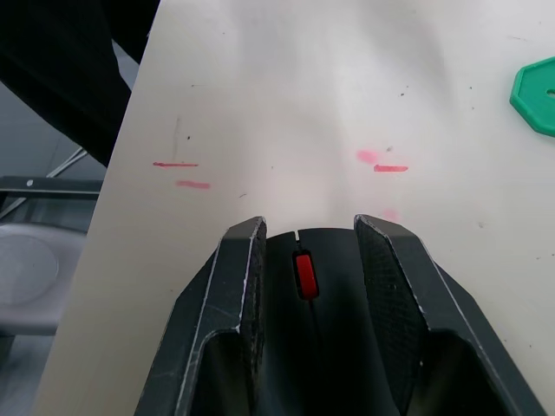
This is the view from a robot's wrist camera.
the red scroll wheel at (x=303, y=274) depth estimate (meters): 0.103
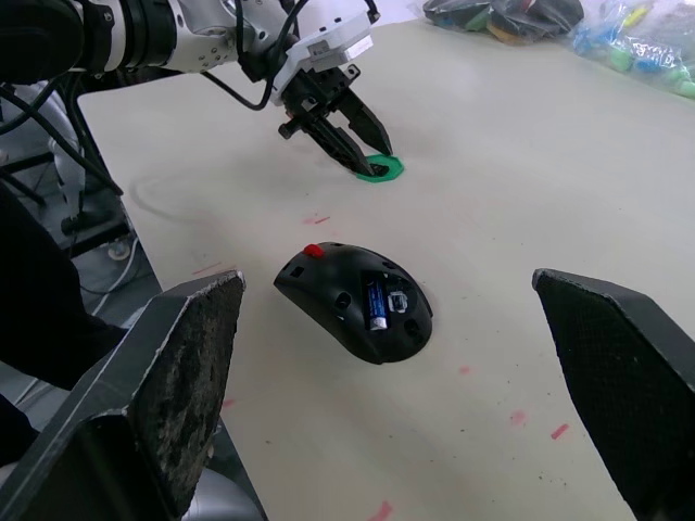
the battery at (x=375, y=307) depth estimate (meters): 0.243
